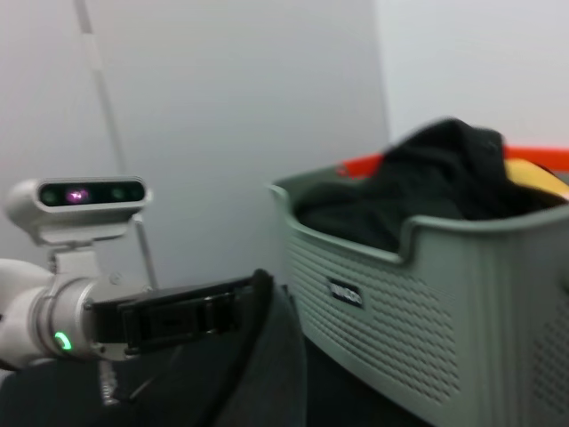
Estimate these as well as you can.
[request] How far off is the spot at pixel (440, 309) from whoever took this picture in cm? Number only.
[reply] 40.3
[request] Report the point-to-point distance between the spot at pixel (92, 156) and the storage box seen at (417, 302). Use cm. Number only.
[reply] 45.5
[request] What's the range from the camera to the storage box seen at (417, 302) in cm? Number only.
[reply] 42.2
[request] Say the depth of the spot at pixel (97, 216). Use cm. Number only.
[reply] 35.2
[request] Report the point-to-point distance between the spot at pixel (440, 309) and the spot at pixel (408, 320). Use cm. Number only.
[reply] 4.1
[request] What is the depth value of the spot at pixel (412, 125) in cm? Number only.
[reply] 76.7
